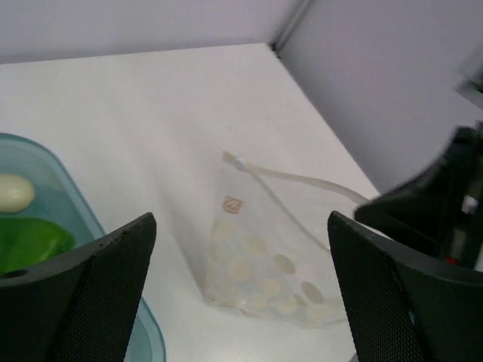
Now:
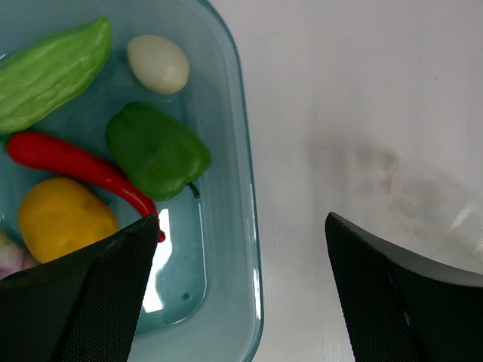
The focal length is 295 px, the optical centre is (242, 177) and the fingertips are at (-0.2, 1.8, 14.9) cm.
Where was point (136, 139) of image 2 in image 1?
out of view
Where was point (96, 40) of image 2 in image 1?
out of view
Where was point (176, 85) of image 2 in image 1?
[26, 199]
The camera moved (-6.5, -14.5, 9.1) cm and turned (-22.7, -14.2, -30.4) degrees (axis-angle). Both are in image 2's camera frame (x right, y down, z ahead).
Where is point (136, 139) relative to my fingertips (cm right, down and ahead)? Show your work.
In image 1: out of view, so can't triangulate
Estimated depth ≈ 25.2 cm
Right of the camera = (x - centre x) * depth / focal length = (136 - 242) * 25.2 / 295 = -9.1 cm
Down from the camera = (y - centre y) * depth / focal length = (139 - 177) * 25.2 / 295 = -3.2 cm
Offset = (right, down, depth) - fingertips = (-9.1, -3.2, 25.2) - (-0.2, 1.8, 14.9) = (-8.9, -5.0, 10.3) cm
Between the fingers? no
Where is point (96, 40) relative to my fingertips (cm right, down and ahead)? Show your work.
In image 1: out of view, so can't triangulate
Estimated depth ≈ 24.5 cm
Right of the camera = (x - centre x) * depth / focal length = (96 - 242) * 24.5 / 295 = -12.1 cm
Down from the camera = (y - centre y) * depth / focal length = (40 - 177) * 24.5 / 295 = -11.4 cm
Offset = (right, down, depth) - fingertips = (-12.1, -11.4, 24.5) - (-0.2, 1.8, 14.9) = (-11.9, -13.2, 9.6) cm
Between the fingers? no
